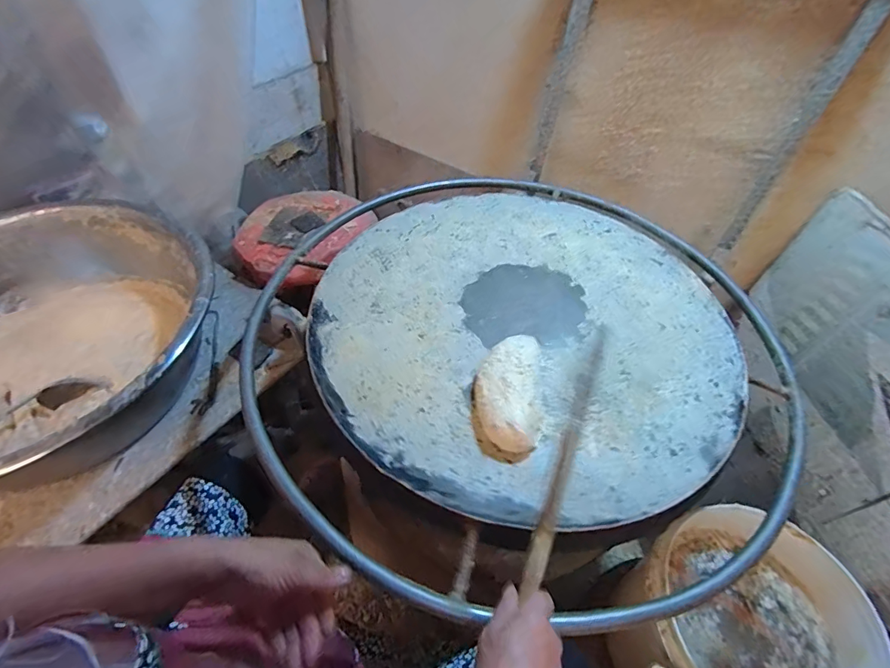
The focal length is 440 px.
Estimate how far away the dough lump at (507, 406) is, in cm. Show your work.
Opposite edges: (507, 337), (512, 463)
Physical size ≈ 16.0 cm
Apparent size = √((512 - 507)² + (463 - 337)²) = 126 px
Depth = focal length × physical size / apparent size = 440 × 16.0 / 126 = 55.9 cm
